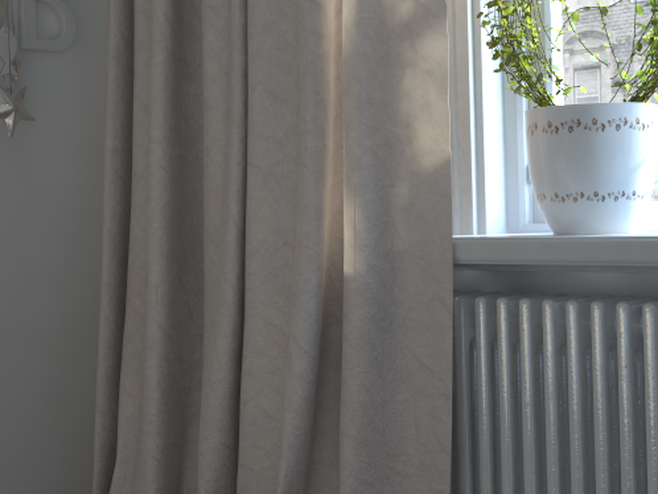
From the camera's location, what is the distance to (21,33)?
101 inches

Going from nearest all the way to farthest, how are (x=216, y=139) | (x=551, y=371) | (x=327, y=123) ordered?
1. (x=551, y=371)
2. (x=327, y=123)
3. (x=216, y=139)

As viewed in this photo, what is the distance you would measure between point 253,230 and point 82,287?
0.73 metres

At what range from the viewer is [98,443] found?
2356 mm

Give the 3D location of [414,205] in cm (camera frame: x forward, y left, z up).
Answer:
(198, -14, 7)

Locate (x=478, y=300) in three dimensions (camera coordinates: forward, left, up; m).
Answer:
(1.97, -0.25, -0.09)

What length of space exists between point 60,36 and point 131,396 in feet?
2.83

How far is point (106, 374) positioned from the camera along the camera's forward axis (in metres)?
2.37

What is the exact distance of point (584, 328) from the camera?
1.86 metres

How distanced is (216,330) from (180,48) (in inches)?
22.5

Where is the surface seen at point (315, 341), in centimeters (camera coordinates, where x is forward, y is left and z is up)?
(201, 2, -16)

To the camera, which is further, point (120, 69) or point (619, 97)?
point (120, 69)

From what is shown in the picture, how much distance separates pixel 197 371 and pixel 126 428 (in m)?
0.18

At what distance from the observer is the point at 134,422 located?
91.0 inches

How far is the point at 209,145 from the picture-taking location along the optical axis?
7.29ft

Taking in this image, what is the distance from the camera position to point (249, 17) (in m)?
2.13

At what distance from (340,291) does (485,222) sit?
0.30 metres

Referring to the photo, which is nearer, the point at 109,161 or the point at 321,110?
the point at 321,110

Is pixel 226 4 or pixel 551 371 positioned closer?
pixel 551 371

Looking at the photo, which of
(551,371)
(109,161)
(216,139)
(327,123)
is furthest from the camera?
(109,161)

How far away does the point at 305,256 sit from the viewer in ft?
6.57

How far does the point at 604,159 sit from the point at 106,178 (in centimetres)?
102

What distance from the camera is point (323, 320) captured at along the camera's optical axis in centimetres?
206
